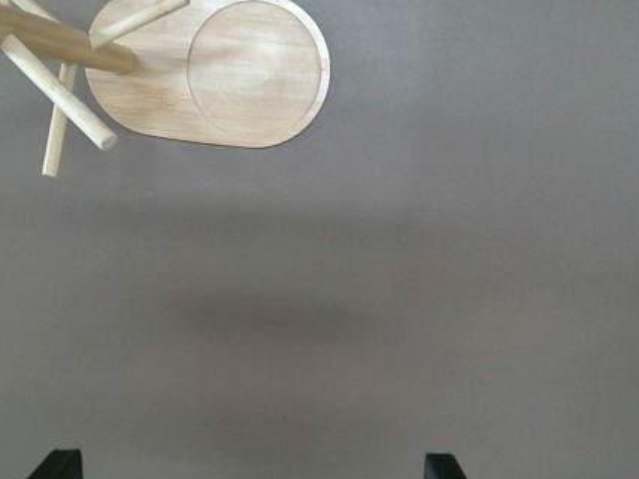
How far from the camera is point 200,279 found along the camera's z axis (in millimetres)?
560

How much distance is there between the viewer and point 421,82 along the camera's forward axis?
52.8cm

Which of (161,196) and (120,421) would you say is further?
(120,421)

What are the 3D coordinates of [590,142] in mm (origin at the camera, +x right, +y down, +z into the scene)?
(252, -91, 550)

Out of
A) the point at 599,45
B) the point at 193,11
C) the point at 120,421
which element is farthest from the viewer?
the point at 120,421

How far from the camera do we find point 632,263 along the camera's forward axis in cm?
58.1

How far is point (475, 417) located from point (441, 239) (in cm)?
19.8

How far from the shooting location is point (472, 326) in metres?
0.59

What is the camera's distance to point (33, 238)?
21.30 inches

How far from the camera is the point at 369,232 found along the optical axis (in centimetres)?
55.8

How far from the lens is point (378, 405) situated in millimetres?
603

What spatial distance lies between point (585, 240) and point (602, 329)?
0.316ft

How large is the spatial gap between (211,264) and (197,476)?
238 millimetres

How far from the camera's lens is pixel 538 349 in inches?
23.54

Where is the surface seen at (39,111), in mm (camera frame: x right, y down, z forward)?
(-255, -117, 514)

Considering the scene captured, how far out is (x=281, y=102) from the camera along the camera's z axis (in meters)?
0.52

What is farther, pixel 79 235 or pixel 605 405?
pixel 605 405

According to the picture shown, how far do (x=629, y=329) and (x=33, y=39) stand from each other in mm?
588

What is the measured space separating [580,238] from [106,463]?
0.54 meters

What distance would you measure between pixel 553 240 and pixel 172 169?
371 mm

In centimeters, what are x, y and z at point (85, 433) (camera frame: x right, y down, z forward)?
(-24.5, 20.4, 59.2)

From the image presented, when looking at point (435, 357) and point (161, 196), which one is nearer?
point (161, 196)

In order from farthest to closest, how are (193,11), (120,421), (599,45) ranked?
(120,421)
(599,45)
(193,11)
